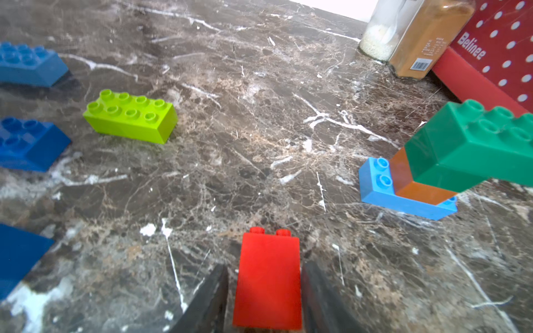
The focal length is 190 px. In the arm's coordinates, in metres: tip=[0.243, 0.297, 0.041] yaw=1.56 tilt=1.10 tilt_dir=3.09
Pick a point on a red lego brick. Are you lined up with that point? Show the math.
Red lego brick: at (267, 296)
Where the gripper would land if lowered vertically: (266, 272)
Offset right in the picture ≈ 0.000 m
Offset up in the picture ≈ -0.009 m
Picture right, in the arm's axes = (cos(yaw), sin(yaw)) = (cos(1.56), sin(1.56)) = (0.011, 1.000)
Picture up, in the arm's axes = (-sin(yaw), cos(yaw)) = (-1.000, 0.011)
Move = offset right · picture right + offset up · picture up = 0.000 · (0.011, 1.000) + (-0.009) · (-1.000, 0.011) = (0.009, 0.000) m
Target = tip + move = (0.243, 0.297) + (0.009, 0.000) = (0.252, 0.297) m
Distance to move = √(0.009² + 0.000²) = 0.009 m
Lined up (within 0.02 m)? 0.009 < 0.02, so yes
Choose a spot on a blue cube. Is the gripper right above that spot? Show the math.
Blue cube: at (376, 186)
Where the gripper would land if lowered vertically: (266, 272)
Offset right in the picture ≈ 0.087 m
Offset up in the picture ≈ 0.060 m
Picture right, in the arm's axes = (cos(yaw), sin(yaw)) = (cos(1.56), sin(1.56)) = (0.011, 1.000)
Picture up, in the arm's axes = (-sin(yaw), cos(yaw)) = (-1.000, 0.011)
Move = offset right · picture right + offset up · picture up = 0.087 · (0.011, 1.000) + 0.060 · (-1.000, 0.011) = (-0.059, 0.088) m
Target = tip + move = (0.243, 0.297) + (-0.059, 0.088) = (0.184, 0.385) m
Distance to move = √((-0.059)² + 0.088²) = 0.106 m
Lined up (within 0.02 m)? 0.106 ≥ 0.02, so no
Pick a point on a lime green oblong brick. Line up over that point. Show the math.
Lime green oblong brick: at (125, 115)
Where the gripper would land if lowered vertically: (266, 272)
Offset right in the picture ≈ -0.118 m
Offset up in the picture ≈ 0.107 m
Picture right, in the arm's axes = (cos(yaw), sin(yaw)) = (cos(1.56), sin(1.56)) = (0.011, 1.000)
Picture up, in the arm's axes = (-sin(yaw), cos(yaw)) = (-1.000, 0.011)
Move = offset right · picture right + offset up · picture up = -0.118 · (0.011, 1.000) + 0.107 · (-1.000, 0.011) = (-0.108, -0.117) m
Target = tip + move = (0.243, 0.297) + (-0.108, -0.117) = (0.135, 0.180) m
Distance to move = √((-0.108)² + (-0.117)²) = 0.159 m
Lined up already (within 0.02 m)? 0.159 ≥ 0.02, so no
